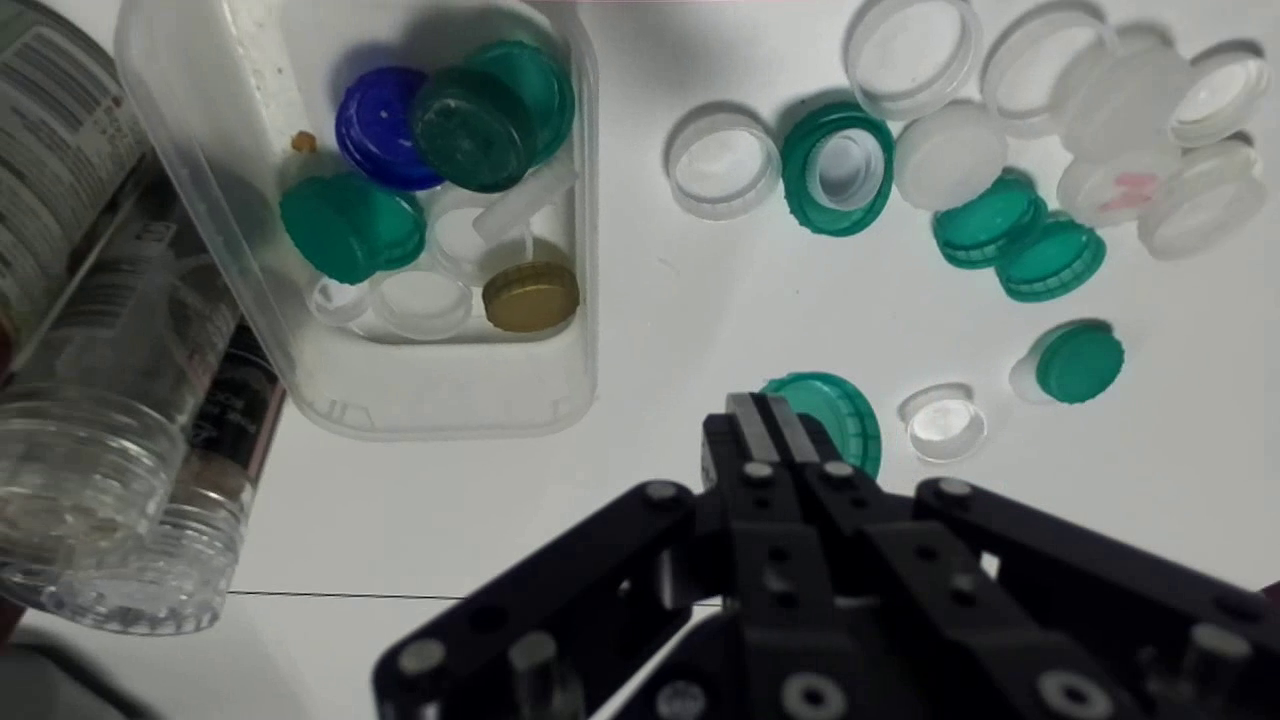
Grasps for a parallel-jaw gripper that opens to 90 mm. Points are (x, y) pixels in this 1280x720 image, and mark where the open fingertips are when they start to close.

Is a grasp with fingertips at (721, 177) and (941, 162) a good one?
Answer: Yes

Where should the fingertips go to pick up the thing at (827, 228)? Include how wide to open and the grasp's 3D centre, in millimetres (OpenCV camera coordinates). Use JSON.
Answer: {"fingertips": [[759, 197], [915, 124]], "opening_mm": 58, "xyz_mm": [74, -71, 248]}

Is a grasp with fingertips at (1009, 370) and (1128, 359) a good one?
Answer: Yes

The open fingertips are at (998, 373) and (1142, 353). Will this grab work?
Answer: Yes

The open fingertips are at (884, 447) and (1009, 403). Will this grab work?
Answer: Yes

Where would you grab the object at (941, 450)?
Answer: [[889, 443], [997, 397]]

